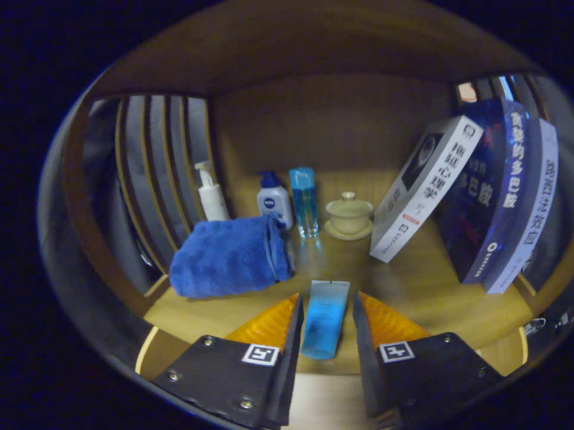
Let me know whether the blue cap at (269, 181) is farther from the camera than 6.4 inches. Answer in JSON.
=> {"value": true}
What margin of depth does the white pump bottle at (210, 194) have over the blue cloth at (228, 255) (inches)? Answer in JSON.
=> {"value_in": 6.6}
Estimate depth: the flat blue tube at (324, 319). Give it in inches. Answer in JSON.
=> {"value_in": 5.7}
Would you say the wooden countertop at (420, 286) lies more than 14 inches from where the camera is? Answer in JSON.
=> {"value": false}
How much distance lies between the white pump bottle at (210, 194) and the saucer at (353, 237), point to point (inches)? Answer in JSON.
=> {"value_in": 11.2}
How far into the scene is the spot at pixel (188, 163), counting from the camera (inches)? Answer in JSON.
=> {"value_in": 12.9}
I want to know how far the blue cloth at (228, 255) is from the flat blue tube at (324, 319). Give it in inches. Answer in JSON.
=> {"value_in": 4.9}
